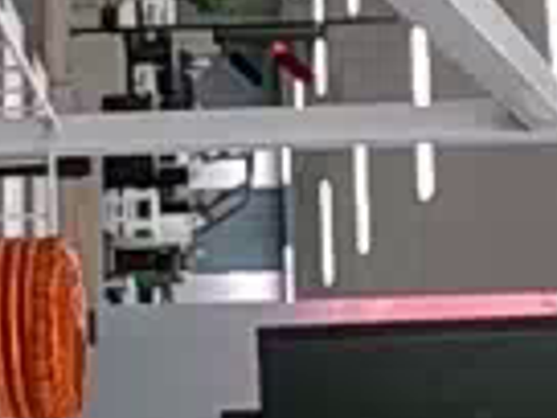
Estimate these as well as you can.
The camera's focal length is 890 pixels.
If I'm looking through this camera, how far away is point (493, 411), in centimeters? Approximately 133.4 centimeters.
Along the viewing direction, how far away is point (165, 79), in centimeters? Approximately 845.6 centimeters.
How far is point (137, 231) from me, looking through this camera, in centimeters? Depth: 819.6 centimeters.
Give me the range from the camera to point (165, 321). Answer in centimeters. It's 200.2 centimeters away.
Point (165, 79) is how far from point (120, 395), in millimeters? Roughly 6753 millimeters in a straight line.
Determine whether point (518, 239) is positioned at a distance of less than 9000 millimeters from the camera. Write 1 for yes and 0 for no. 1
